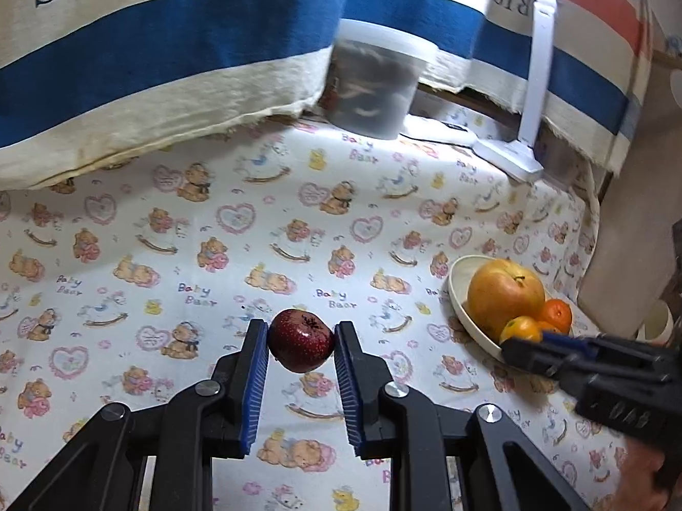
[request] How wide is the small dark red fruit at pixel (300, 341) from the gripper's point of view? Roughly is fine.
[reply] 26 mm
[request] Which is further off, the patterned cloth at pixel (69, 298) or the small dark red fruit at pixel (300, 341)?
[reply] the patterned cloth
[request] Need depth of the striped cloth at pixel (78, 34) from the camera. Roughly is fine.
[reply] 137 mm
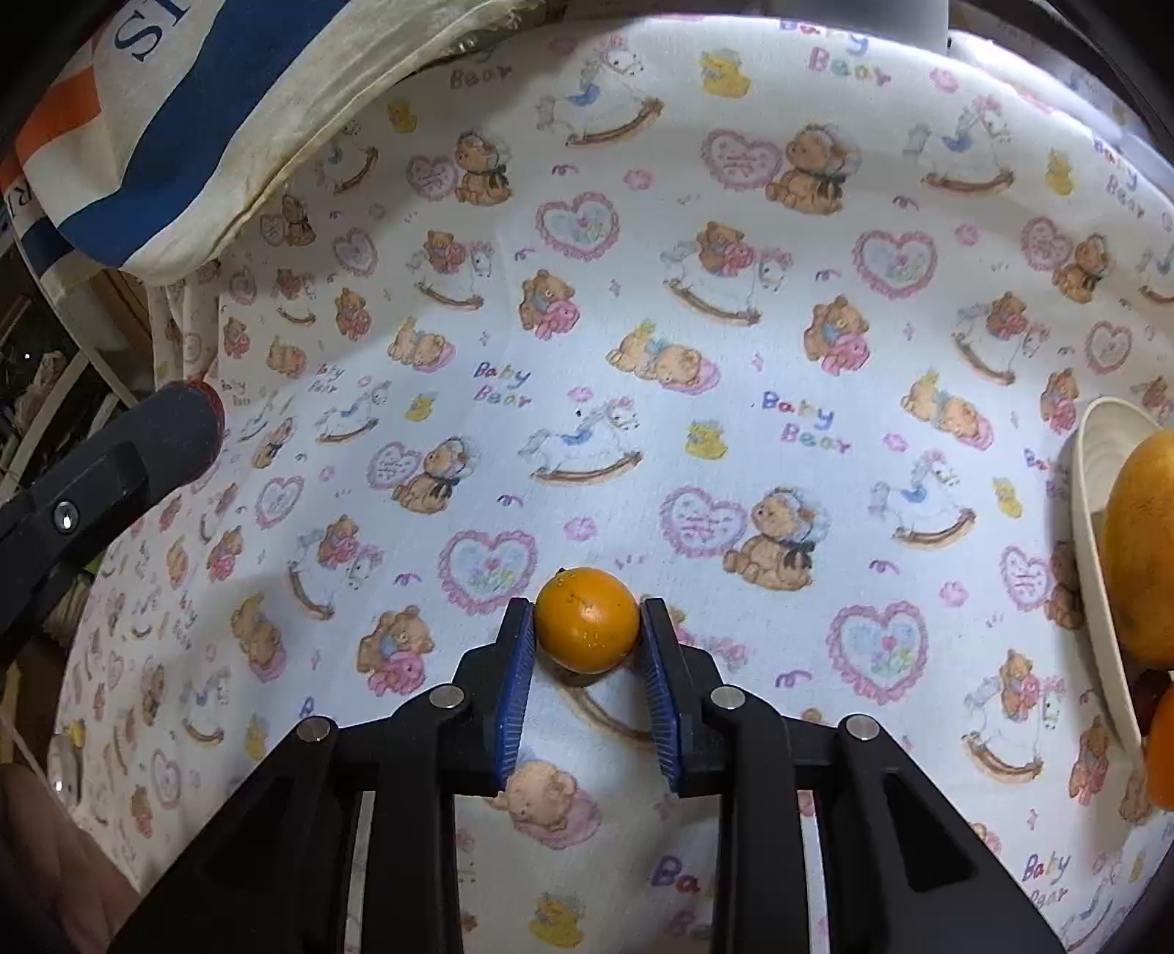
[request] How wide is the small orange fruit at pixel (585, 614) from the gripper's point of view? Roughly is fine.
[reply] 29 mm
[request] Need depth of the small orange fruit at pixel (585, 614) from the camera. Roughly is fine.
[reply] 112 mm
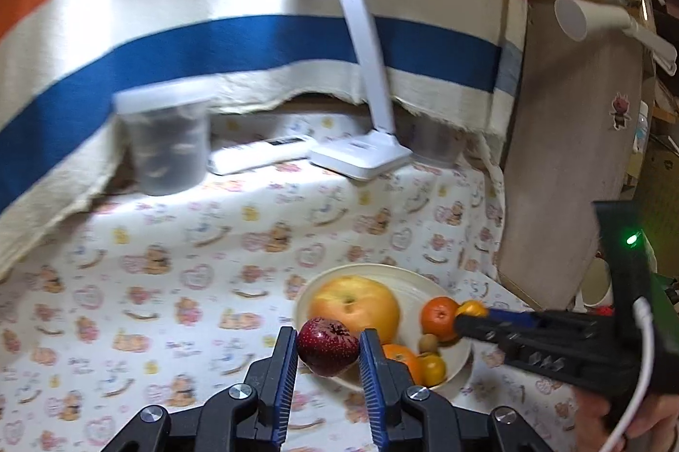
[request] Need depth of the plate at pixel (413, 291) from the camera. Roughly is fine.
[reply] 370 mm
